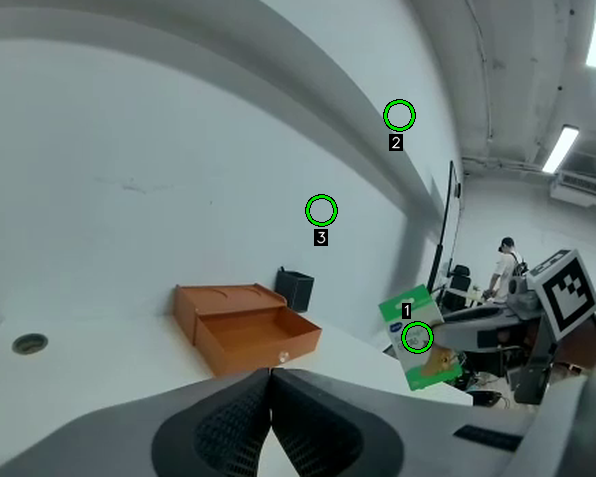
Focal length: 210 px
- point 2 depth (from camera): 1107 millimetres
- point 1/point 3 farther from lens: point 3
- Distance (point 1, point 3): 836 millimetres
